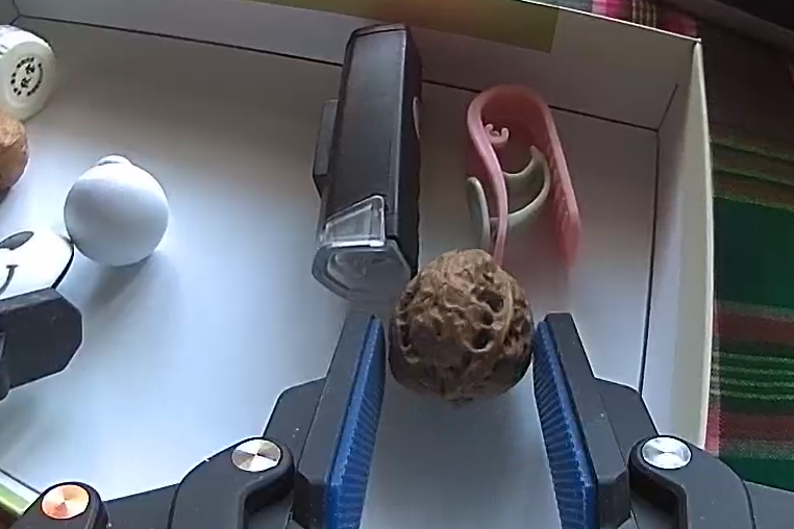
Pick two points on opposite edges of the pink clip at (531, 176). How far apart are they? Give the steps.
Actual size ≈ 2.4 cm
Opposite edges: (468, 187), (567, 170)
Size in pixels = √((567 − 468)² + (187 − 170)²) = 100 px
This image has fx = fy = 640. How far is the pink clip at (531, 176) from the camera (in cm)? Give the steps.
Depth = focal length × actual size ÷ size in pixels = 640 × 2.4 ÷ 100 = 15.4 cm
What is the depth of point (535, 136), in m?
0.158
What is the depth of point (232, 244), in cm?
15.1
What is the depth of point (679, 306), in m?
0.124
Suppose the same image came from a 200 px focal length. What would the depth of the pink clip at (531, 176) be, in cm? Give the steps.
Depth = focal length × actual size ÷ size in pixels = 200 × 2.4 ÷ 100 = 4.8 cm
